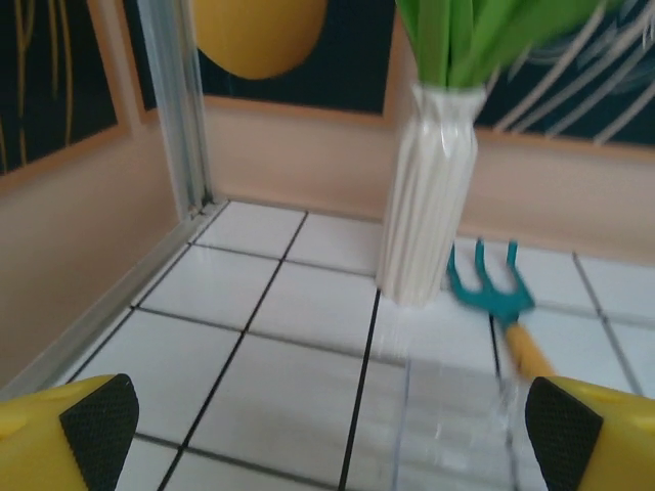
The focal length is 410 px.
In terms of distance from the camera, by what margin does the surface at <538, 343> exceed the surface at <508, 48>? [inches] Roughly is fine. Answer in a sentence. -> From the camera, the surface at <538, 343> is more distant than the surface at <508, 48> by 4 inches.
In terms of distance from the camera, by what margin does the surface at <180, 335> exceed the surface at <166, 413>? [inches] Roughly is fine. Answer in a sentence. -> From the camera, the surface at <180, 335> is more distant than the surface at <166, 413> by 2 inches.
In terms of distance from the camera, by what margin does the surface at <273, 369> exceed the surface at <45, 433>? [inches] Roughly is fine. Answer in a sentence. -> From the camera, the surface at <273, 369> is more distant than the surface at <45, 433> by 9 inches.
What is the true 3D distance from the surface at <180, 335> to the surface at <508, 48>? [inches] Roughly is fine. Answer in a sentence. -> The distance of the surface at <180, 335> from the surface at <508, 48> is about 12 inches.
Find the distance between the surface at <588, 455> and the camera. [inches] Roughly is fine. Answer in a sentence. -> The surface at <588, 455> appears at a camera distance of 3 inches.
